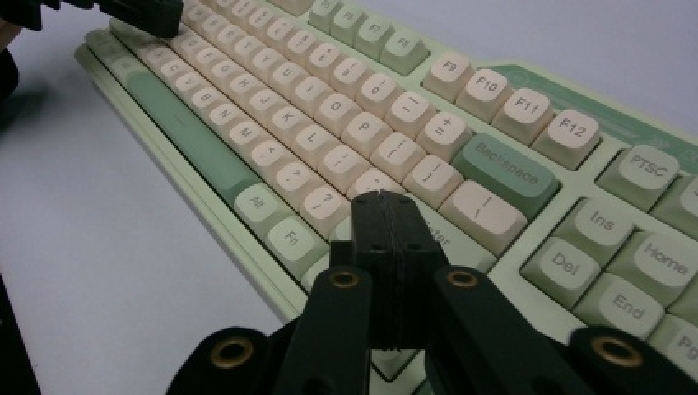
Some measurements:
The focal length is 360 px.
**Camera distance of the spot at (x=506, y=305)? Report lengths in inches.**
2.4

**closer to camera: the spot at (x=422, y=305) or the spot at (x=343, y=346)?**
spot at (x=343, y=346)

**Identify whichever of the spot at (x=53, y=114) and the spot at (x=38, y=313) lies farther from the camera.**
spot at (x=53, y=114)

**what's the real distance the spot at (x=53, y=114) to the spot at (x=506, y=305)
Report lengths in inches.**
12.0

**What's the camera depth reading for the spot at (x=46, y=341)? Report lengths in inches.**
6.3

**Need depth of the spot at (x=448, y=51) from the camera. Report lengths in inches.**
6.9

